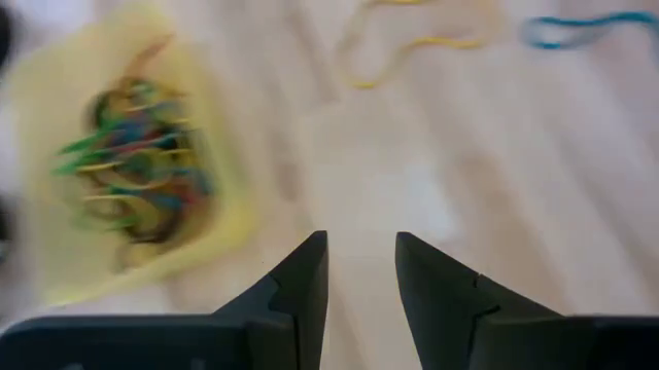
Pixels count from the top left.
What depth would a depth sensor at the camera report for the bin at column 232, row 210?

25.4 cm from the camera.

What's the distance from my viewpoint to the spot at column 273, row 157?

About 26.2 cm from the camera.

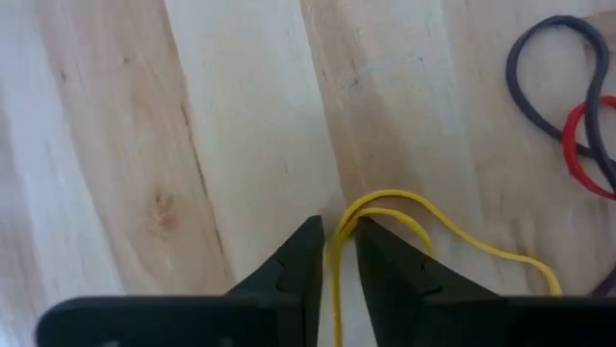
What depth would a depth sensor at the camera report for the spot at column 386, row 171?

7.3 cm from the camera.

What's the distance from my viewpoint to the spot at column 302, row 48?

About 6.7 cm from the camera.

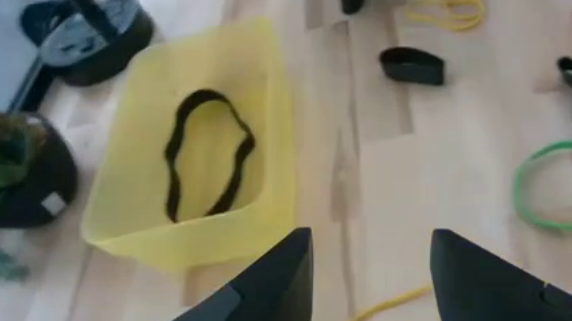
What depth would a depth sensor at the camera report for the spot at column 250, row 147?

35.3 cm from the camera.

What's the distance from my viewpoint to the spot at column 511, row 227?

About 24.5 cm from the camera.

